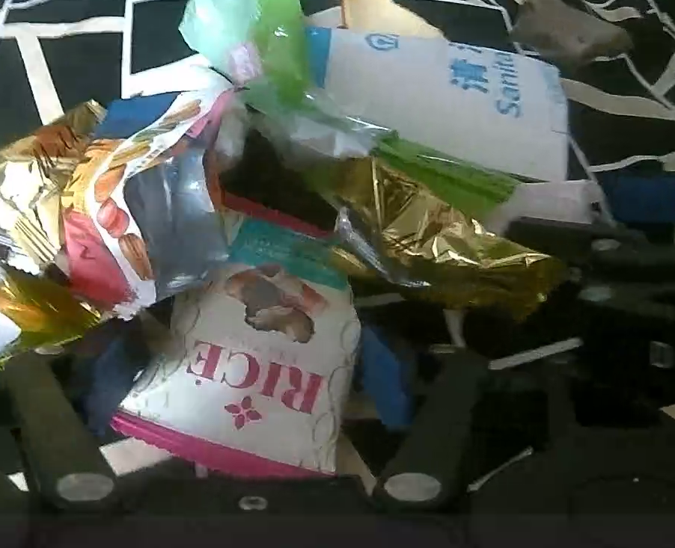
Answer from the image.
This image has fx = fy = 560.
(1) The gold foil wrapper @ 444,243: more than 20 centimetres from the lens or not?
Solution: no
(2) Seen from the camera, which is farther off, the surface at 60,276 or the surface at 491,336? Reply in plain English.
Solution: The surface at 491,336 is the more distant one.
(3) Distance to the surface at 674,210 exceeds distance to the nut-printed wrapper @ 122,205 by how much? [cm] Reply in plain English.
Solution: About 5.1 centimetres.
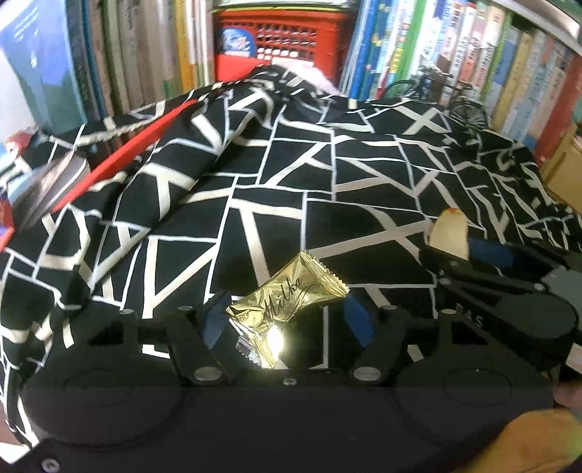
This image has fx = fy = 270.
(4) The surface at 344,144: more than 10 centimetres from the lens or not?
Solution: yes
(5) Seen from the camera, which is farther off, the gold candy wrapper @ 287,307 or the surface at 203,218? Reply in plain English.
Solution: The surface at 203,218 is the more distant one.
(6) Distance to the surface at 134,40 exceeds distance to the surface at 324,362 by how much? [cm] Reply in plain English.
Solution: About 7.6 centimetres.
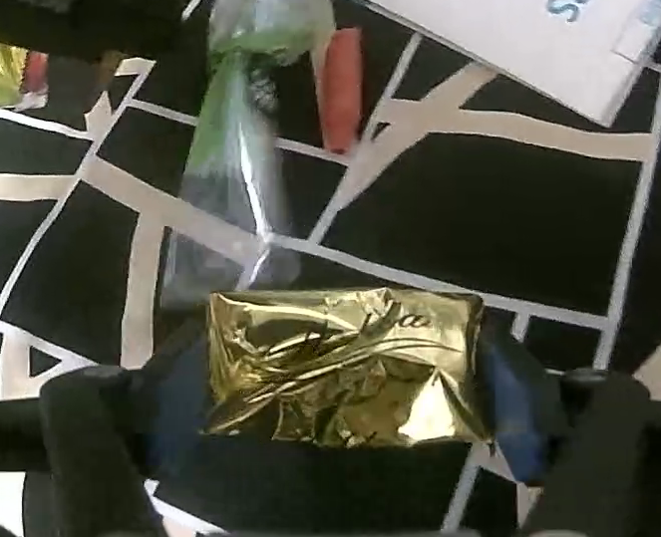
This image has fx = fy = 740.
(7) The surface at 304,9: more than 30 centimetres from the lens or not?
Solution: no
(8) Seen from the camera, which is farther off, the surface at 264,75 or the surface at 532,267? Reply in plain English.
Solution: The surface at 264,75 is the more distant one.
